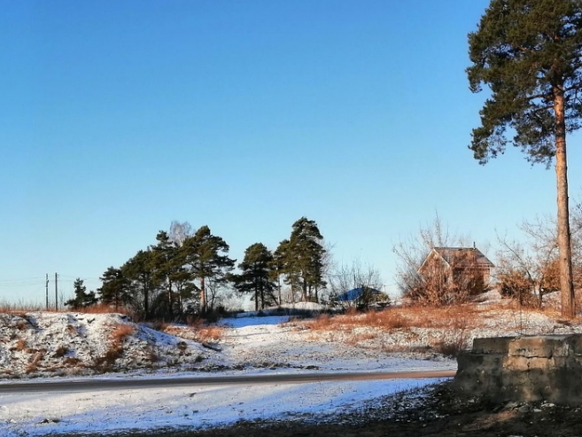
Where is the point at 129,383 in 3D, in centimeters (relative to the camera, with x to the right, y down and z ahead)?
(-362, 370, 1451)

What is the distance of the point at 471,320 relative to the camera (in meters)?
28.9

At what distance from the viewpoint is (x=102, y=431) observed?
8316 millimetres

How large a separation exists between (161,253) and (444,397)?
52.6 meters

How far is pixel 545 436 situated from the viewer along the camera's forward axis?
24.3ft

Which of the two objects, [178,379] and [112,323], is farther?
[112,323]

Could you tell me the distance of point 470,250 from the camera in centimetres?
3603

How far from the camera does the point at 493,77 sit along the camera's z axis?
2826 centimetres

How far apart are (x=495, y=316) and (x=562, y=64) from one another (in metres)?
10.7

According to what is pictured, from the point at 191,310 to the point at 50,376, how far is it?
35.6 metres

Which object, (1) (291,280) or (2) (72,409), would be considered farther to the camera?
(1) (291,280)

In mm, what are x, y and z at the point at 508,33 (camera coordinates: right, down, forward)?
(8605, -7255, 27559)

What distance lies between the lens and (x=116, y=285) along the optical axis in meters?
66.7

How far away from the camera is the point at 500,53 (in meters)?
28.7

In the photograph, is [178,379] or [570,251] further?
[570,251]

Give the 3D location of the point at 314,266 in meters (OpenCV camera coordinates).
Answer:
(2.14, 4.44, 60.22)

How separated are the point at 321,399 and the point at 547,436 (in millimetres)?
3922

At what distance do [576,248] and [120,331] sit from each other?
23.2 meters

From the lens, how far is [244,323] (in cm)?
4570

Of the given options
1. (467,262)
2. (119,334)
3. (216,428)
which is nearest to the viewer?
(216,428)

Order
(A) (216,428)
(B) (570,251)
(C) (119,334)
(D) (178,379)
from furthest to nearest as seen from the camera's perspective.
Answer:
(B) (570,251) > (C) (119,334) > (D) (178,379) > (A) (216,428)

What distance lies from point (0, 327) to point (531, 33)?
2213 cm

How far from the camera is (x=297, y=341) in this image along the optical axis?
2592cm
